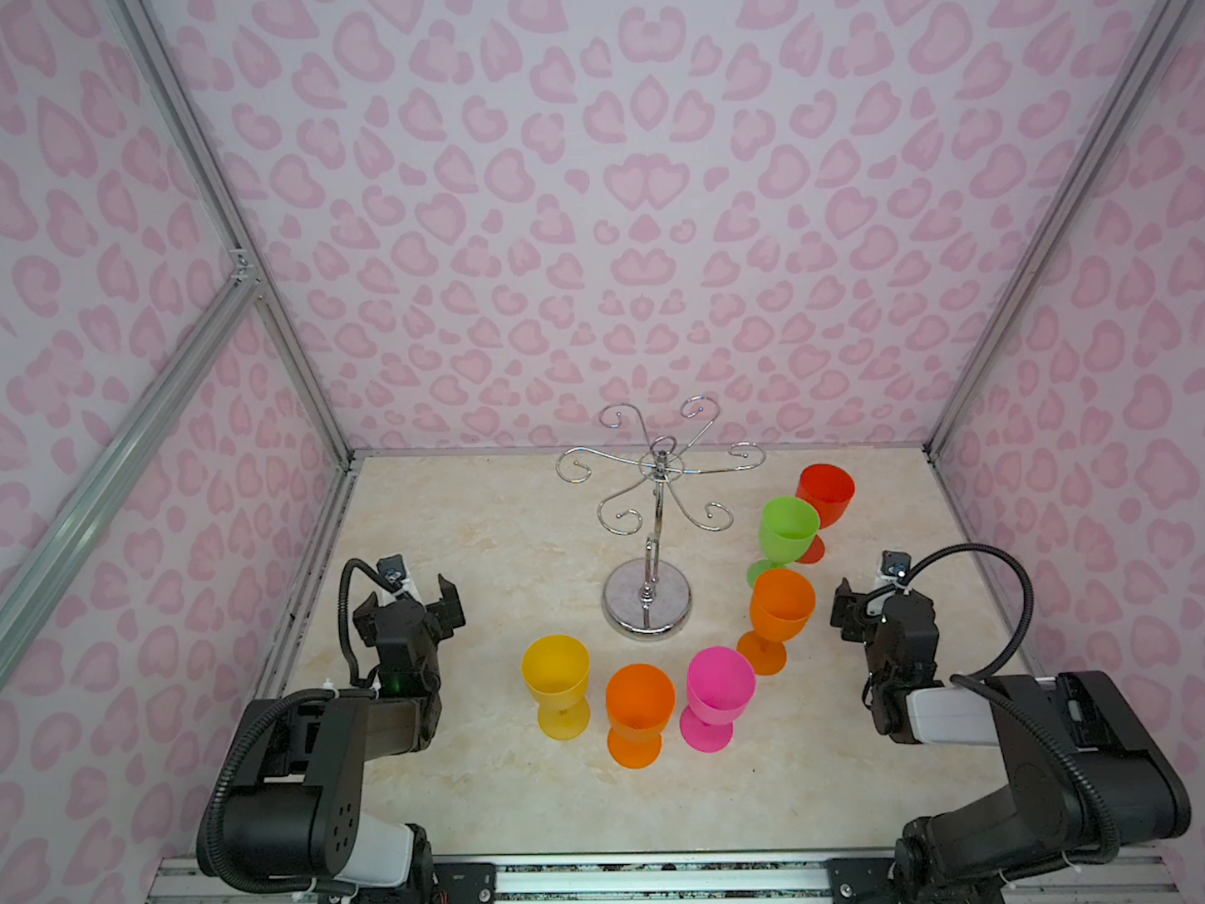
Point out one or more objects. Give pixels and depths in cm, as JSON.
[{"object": "green plastic wine glass", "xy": [790, 526], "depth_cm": 96.8}, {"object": "pink plastic wine glass", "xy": [720, 687], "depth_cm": 78.5}, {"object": "yellow plastic wine glass", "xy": [558, 670], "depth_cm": 82.6}, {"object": "red plastic wine glass", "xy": [830, 488], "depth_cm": 95.7}, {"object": "aluminium diagonal frame bar", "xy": [240, 289], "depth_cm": 89.9}, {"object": "chrome wine glass rack", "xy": [649, 597], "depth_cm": 99.8}]
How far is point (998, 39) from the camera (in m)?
0.762
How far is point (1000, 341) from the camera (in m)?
1.046
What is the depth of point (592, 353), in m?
1.095
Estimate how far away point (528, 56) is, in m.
0.776
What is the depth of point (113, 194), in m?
0.712
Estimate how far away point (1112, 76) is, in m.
0.783
